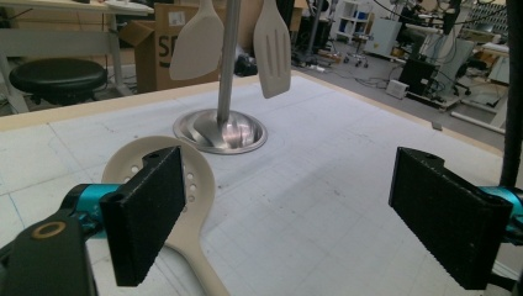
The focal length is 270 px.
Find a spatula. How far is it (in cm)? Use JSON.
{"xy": [196, 53], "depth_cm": 33.3}
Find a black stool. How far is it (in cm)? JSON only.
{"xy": [61, 80], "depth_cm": 98.2}
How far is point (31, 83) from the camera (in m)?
0.95
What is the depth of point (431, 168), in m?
0.07
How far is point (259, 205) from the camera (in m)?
0.30
